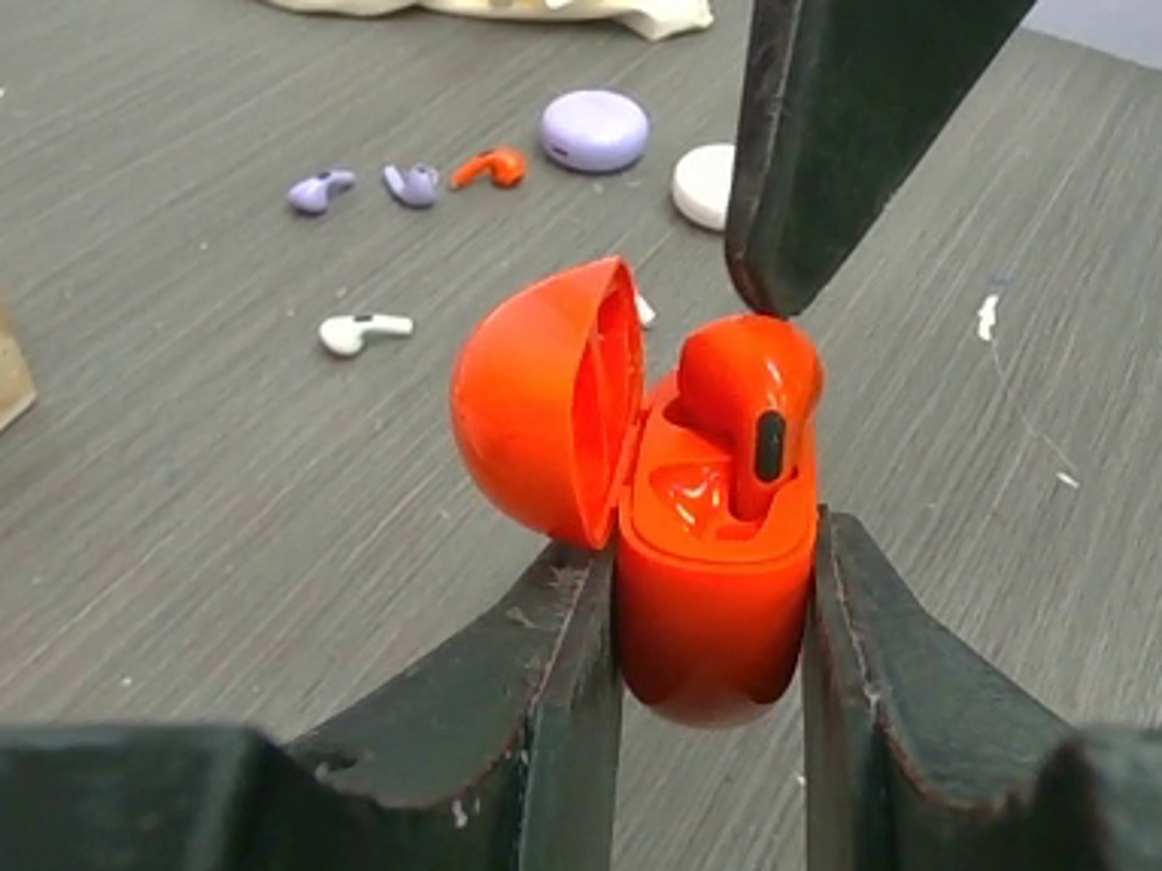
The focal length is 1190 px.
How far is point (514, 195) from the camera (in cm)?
51.6
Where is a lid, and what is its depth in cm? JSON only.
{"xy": [547, 386], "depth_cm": 11.5}
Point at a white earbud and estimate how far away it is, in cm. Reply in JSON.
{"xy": [344, 332], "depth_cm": 42.9}
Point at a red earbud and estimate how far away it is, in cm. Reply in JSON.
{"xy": [750, 365], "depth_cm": 13.2}
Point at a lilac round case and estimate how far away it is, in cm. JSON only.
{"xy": [593, 128], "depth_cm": 52.7}
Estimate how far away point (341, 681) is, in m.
0.333
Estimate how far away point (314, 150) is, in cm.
52.9
